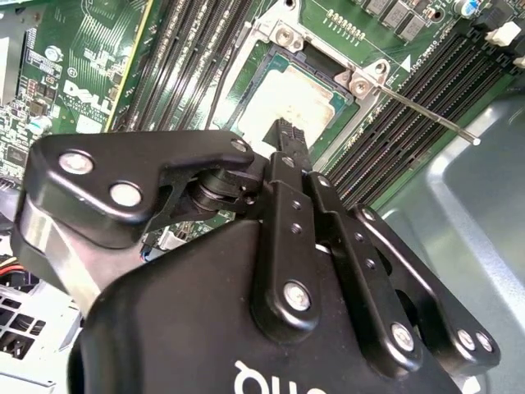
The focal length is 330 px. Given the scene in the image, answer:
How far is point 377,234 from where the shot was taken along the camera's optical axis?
11.8 centimetres

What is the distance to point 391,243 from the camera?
117 millimetres

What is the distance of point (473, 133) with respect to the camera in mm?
185

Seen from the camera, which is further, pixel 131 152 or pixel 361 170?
pixel 361 170

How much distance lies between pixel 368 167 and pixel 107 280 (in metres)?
0.17

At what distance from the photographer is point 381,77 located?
6.77 inches

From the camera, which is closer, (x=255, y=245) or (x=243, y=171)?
(x=255, y=245)

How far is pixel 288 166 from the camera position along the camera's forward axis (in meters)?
0.13

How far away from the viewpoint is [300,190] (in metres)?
0.12

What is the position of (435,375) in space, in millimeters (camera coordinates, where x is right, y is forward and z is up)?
(42, 78, -43)

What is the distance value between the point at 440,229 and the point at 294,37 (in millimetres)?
126

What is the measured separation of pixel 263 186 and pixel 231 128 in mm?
83

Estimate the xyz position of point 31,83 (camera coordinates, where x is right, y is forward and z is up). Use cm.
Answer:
(-12.9, 18.1, 6.3)

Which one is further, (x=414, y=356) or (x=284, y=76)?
(x=284, y=76)

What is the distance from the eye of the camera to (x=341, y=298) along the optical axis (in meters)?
0.09

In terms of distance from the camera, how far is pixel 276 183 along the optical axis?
107 millimetres

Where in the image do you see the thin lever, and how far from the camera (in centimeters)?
(426, 111), 17.8 centimeters

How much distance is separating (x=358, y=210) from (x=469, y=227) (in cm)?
7.4
